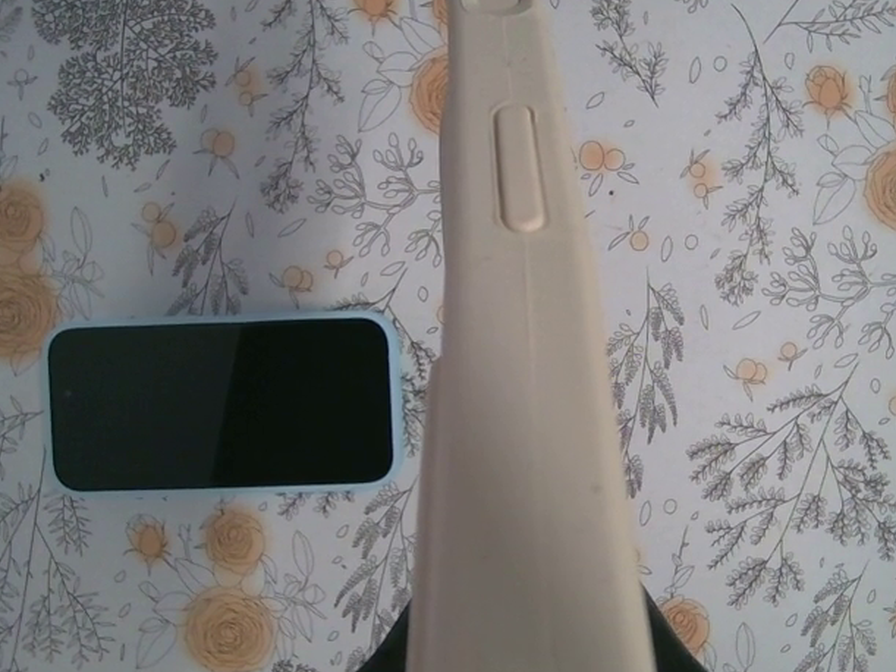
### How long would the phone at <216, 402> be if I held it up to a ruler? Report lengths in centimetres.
~15.0 centimetres

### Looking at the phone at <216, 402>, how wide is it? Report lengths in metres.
~0.071 metres

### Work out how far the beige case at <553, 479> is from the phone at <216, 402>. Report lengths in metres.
~0.260 metres

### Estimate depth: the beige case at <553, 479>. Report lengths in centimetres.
~4.4 centimetres

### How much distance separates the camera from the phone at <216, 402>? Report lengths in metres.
~0.268 metres

